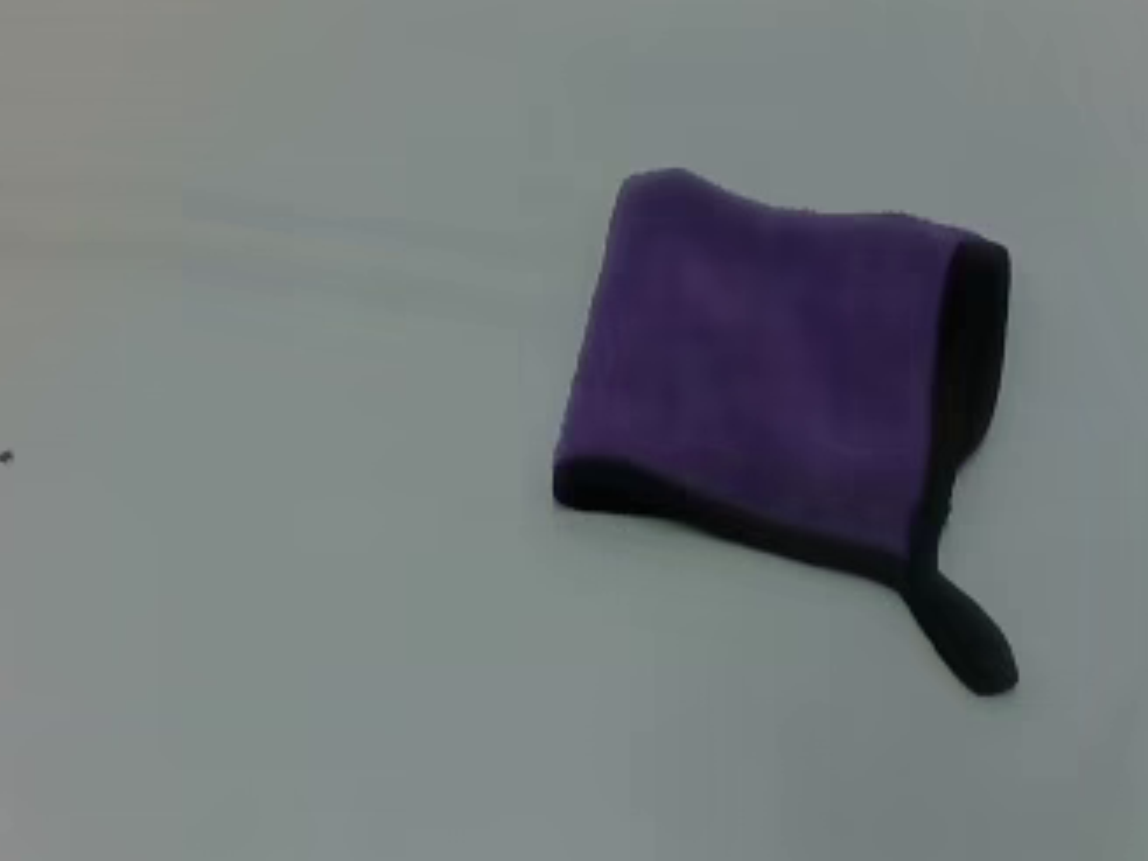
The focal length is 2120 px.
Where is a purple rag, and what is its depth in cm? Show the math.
Position in the image: (789, 372)
Endpoints: (577, 367), (965, 460)
Size in pixels = √((965 − 577)² + (460 − 367)²) = 399 px
True size ≈ 10.9 cm
Distance from the camera = focal length × true size / size in pixels = 2120 × 10.9 / 399 = 57.9 cm
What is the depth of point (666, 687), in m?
0.555
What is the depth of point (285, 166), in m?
0.653
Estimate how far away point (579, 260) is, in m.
0.635
